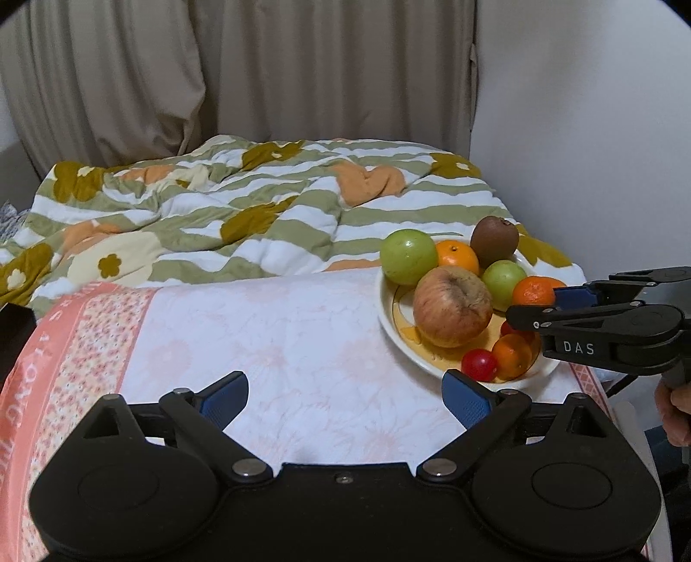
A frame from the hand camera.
To set a sponge in the opposite half of the image from the part of the white plate near (543, 365), should the robot put it in the right or left half?
Left.
Is the brown kiwi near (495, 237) lost if only the right half of the frame is kept?
No.
On which side should I place a label so it stays clear of the white plate near (543, 365), left or right?
Left.
